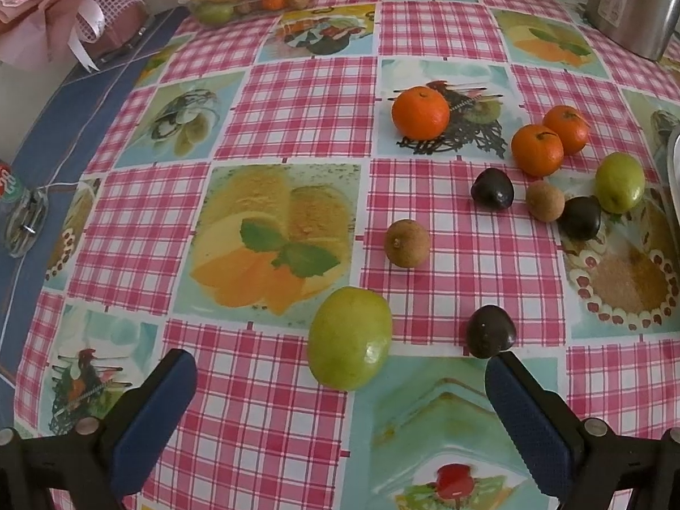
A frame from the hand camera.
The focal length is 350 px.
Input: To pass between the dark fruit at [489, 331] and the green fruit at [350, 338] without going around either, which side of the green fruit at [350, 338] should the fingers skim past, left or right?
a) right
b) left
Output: a)
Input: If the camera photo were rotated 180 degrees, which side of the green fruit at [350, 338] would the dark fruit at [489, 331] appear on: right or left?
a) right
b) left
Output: b)
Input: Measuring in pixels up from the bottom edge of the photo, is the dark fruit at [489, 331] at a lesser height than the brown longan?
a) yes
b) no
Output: a)
